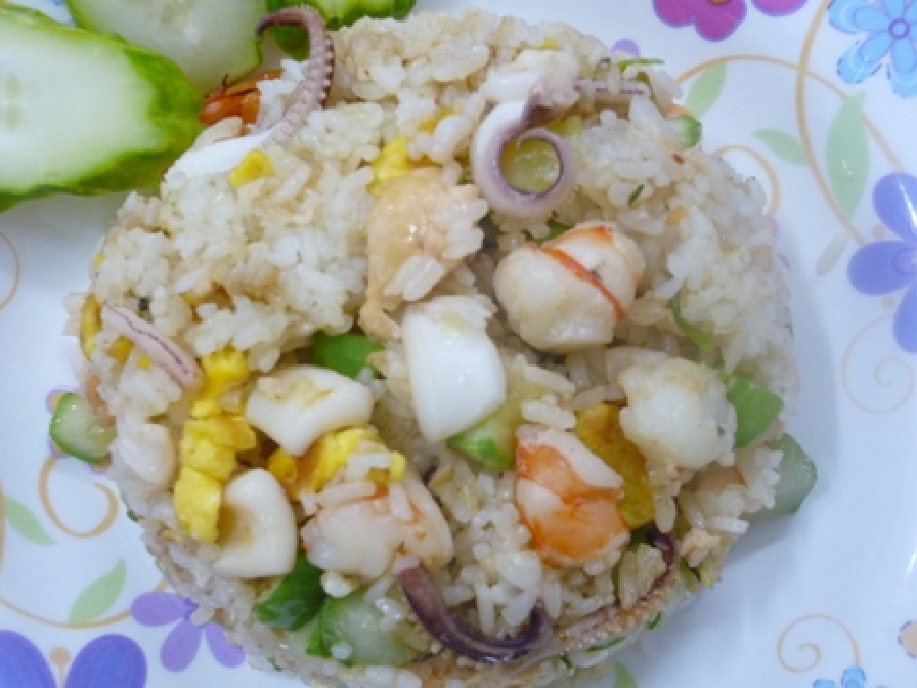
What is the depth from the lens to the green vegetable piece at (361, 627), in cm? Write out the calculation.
Opposite edges: (306, 650), (414, 650)
Actual size parallel to the image plane ≈ 2.5 cm
Size in pixels = 414 - 306 = 108 px
Focal length ≈ 1110 px
Depth = focal length · actual size / size in pixels = 1110 · 2.5 / 108 = 25.7 cm
